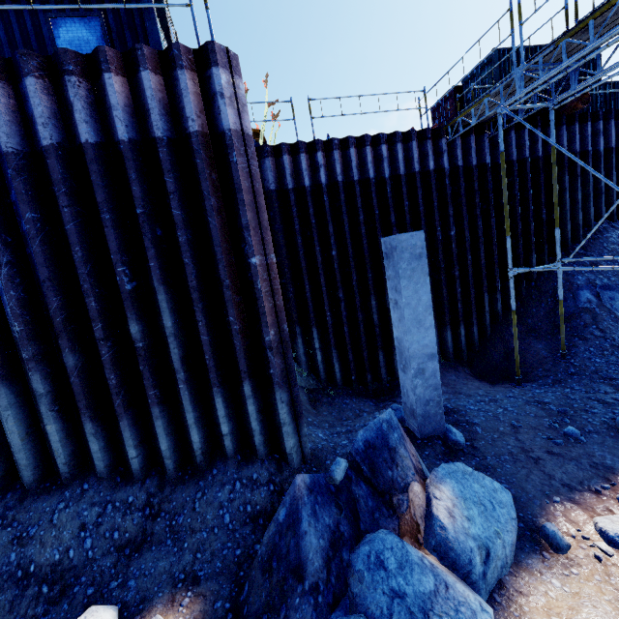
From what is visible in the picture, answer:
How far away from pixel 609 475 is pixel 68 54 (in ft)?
33.8

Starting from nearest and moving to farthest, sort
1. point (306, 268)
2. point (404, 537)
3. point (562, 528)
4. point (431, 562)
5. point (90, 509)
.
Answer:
1. point (431, 562)
2. point (404, 537)
3. point (562, 528)
4. point (90, 509)
5. point (306, 268)

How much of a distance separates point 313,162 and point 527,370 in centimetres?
883

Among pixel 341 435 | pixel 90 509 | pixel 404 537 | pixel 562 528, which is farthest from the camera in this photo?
pixel 341 435

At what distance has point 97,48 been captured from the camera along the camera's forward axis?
4332 mm

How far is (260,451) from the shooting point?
5.44 meters

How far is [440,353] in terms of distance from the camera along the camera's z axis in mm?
10570

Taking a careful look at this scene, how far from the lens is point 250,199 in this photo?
5023mm

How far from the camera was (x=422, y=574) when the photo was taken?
297 centimetres

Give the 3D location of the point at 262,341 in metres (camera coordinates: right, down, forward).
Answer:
(-0.80, 0.55, 5.27)

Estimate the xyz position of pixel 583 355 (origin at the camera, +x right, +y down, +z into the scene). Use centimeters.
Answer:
(754, 126, 852)

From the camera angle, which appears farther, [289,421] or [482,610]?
[289,421]

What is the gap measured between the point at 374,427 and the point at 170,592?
3412mm

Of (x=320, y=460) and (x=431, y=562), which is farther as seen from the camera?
(x=320, y=460)

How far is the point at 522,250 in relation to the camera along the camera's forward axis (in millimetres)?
10734

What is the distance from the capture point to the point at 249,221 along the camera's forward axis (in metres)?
4.97

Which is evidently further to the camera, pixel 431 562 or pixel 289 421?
pixel 289 421

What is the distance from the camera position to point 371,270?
972cm

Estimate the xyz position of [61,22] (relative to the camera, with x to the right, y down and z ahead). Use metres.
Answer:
(-5.01, -5.79, 6.25)

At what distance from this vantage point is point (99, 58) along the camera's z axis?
436 cm

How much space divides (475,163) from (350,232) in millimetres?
4674

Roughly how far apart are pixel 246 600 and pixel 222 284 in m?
4.12

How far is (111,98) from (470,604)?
731 cm
